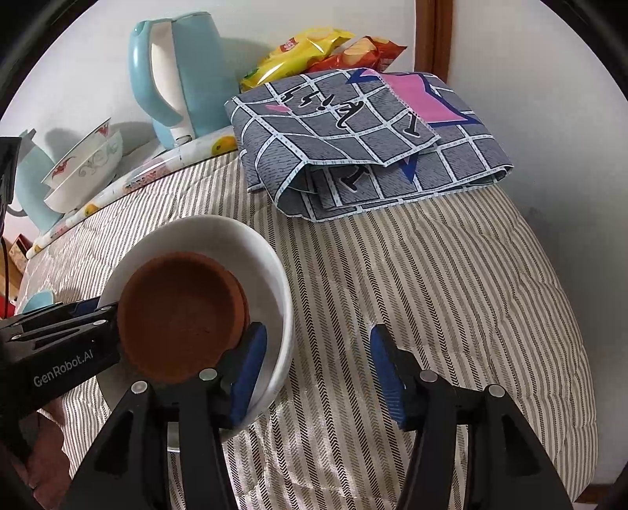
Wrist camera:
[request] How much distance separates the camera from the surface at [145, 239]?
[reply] About 118 millimetres.
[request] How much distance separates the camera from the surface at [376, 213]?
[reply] About 191 millimetres.
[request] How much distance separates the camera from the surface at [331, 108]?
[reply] About 203 millimetres.
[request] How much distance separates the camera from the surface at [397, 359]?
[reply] About 86 millimetres.
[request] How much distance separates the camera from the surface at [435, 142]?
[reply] About 195 millimetres.
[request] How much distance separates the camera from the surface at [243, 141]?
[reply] About 181 millimetres.
